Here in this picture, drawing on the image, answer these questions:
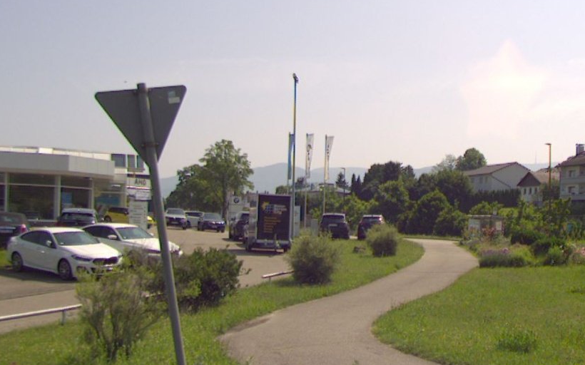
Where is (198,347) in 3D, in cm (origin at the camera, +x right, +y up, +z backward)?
(-126, -215, -962)

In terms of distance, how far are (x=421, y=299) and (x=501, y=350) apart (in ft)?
23.8

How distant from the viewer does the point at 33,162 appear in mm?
47375

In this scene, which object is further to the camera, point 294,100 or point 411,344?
point 294,100

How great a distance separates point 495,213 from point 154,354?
59805 millimetres

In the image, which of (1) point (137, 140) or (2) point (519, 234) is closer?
(1) point (137, 140)

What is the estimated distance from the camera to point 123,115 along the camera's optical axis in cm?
476

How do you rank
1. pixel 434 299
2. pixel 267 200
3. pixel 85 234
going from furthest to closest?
pixel 267 200
pixel 85 234
pixel 434 299

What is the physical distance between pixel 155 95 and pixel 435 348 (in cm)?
573

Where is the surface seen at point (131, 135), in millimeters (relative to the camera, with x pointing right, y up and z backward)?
(-1041, 292, -4779)

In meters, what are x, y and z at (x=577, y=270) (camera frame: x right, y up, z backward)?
(9.11, -2.69, -21.81)

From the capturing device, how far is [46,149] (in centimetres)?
5730

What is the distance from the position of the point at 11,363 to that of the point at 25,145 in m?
50.3

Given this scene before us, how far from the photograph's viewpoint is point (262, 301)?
50.2 feet

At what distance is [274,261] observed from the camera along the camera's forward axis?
89.8 ft

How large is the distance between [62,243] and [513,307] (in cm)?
1407

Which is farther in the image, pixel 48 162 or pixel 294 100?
pixel 48 162

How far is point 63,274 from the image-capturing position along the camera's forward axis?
21844 millimetres

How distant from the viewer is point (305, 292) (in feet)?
56.1

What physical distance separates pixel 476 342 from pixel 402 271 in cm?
1424

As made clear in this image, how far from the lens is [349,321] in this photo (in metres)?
13.1

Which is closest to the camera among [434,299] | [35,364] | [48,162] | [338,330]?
[35,364]

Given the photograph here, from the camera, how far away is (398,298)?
55.1 feet
